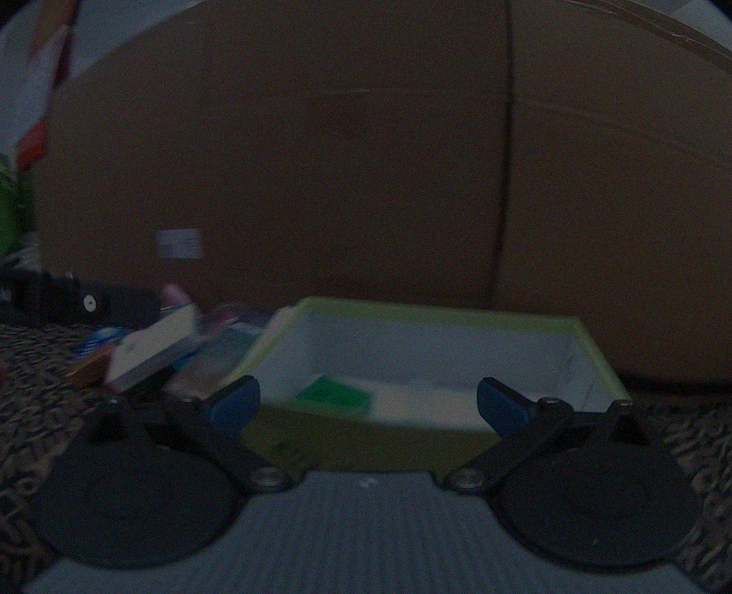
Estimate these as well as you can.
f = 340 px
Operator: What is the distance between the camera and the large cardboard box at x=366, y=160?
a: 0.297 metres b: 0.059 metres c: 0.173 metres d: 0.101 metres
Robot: a
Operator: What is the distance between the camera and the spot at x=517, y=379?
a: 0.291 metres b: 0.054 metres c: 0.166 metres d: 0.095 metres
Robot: a
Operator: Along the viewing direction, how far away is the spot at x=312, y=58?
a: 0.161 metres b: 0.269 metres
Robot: b
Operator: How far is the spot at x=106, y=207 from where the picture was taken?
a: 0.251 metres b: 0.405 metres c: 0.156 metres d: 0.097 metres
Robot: b
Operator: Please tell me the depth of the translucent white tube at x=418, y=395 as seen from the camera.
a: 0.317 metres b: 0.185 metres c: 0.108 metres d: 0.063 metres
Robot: a
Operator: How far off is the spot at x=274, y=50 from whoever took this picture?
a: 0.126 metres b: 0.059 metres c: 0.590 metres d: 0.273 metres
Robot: d
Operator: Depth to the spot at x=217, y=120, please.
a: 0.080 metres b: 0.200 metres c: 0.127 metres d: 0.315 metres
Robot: d
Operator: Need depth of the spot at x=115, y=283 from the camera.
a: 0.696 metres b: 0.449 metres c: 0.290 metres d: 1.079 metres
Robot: b
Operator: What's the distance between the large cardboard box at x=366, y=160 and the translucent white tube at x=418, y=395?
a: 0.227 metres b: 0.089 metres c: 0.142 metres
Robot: a
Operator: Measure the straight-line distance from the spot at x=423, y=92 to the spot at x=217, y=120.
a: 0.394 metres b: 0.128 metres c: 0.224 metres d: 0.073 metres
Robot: c
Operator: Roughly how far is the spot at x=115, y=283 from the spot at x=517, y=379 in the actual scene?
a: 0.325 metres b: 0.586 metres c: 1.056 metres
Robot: b
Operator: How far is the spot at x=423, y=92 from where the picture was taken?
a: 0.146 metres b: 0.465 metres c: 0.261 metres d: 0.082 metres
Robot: c
